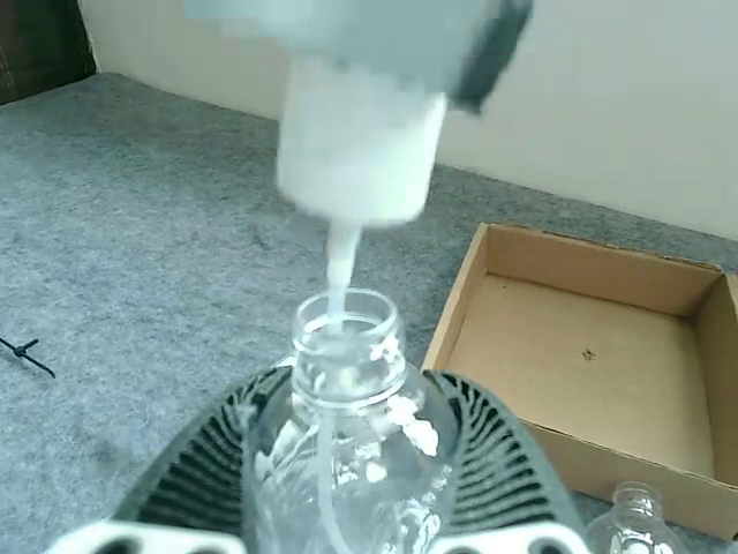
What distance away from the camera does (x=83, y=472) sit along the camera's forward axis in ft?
0.822

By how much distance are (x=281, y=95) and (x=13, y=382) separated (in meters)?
0.387

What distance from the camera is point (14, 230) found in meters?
0.408

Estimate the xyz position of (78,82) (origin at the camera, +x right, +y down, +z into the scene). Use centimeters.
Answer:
(-38.8, -25.0, 66.8)

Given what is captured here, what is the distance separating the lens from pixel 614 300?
350mm

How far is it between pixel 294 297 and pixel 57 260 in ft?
0.594

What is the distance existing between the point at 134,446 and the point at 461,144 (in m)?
0.369

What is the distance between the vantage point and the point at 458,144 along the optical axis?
0.492 meters

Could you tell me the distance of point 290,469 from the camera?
0.095 meters

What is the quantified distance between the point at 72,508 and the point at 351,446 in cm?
20.8

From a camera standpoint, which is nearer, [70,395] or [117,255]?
[70,395]

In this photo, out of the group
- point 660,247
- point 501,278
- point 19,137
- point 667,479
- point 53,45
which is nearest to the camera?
point 667,479

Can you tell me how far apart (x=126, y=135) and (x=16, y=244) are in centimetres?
19.4

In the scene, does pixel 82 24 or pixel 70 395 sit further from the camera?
pixel 82 24

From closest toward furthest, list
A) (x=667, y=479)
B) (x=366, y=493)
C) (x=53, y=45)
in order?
(x=366, y=493) < (x=667, y=479) < (x=53, y=45)

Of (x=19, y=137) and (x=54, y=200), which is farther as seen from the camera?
(x=19, y=137)

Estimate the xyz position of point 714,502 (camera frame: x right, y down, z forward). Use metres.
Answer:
(0.139, 0.094, 0.217)

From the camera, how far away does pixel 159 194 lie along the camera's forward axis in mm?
453

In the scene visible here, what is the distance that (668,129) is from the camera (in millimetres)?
401

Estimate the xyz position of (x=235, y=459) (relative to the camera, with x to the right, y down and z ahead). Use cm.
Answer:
(-2.6, 3.2, 9.3)

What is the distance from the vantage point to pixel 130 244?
1.299 feet

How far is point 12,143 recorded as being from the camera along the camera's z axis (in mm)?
529

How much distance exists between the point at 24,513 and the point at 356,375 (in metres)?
0.227
